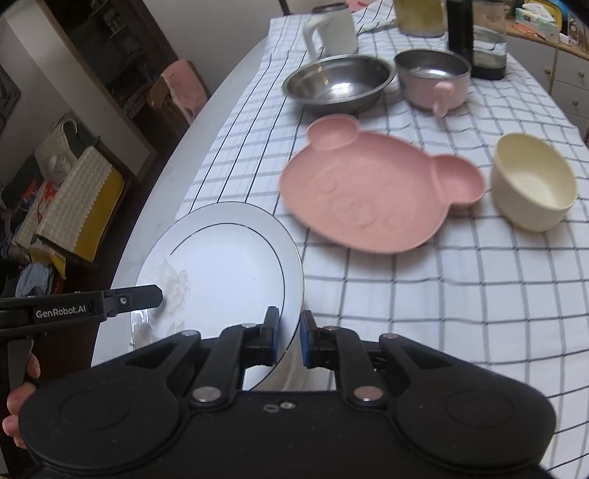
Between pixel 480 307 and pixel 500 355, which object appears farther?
pixel 480 307

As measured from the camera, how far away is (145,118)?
2.792 m

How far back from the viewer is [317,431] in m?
0.046

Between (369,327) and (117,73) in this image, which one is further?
(117,73)

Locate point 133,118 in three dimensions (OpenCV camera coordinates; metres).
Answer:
(-1.928, -1.631, 2.701)

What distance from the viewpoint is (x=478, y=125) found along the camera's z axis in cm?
30.5

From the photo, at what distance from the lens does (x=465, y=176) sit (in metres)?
0.253

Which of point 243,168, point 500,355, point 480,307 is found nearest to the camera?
point 500,355

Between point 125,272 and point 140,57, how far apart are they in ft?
10.704

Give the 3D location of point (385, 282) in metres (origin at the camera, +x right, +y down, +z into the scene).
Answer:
(0.092, 0.031, 0.252)

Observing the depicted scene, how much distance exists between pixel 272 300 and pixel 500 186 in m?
0.252

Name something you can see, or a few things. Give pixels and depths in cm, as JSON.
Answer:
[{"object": "pink bear-shaped plate", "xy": [372, 192], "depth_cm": 30.6}]

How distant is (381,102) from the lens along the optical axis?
0.392 m

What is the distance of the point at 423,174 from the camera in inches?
11.03

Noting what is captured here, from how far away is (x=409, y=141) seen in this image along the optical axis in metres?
0.327

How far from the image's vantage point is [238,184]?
0.390m

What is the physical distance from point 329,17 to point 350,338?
25.50 inches

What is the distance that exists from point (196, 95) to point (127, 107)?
2439mm
